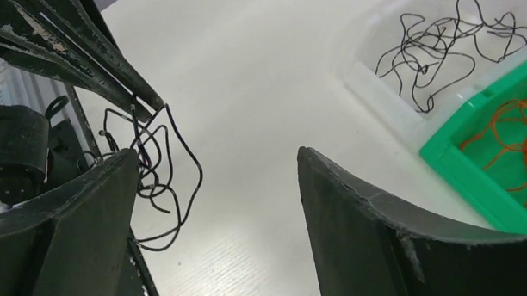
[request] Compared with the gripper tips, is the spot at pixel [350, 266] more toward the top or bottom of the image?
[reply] bottom
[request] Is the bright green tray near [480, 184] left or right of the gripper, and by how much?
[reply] right: 21.3cm
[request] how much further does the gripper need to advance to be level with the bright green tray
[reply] 6.2cm
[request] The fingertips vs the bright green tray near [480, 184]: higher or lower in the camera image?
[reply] higher
